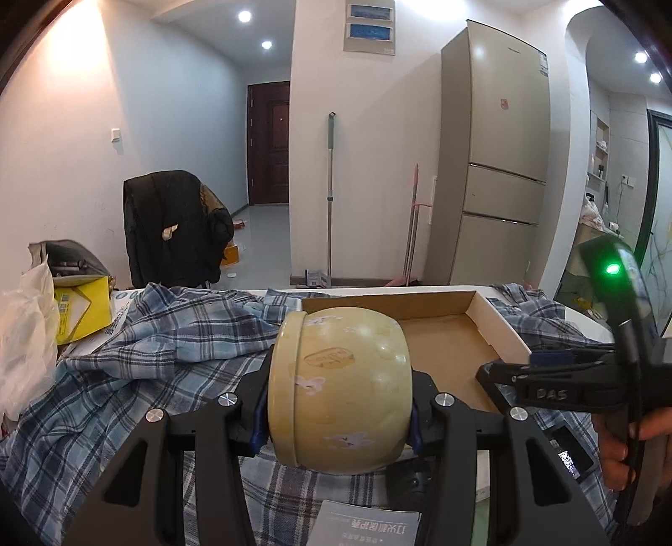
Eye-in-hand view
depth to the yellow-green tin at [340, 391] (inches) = 2.9
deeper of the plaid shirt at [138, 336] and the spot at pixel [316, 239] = spot at pixel [316, 239]
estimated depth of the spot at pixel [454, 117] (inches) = 42.4
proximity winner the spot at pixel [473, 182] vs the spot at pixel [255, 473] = spot at pixel [255, 473]
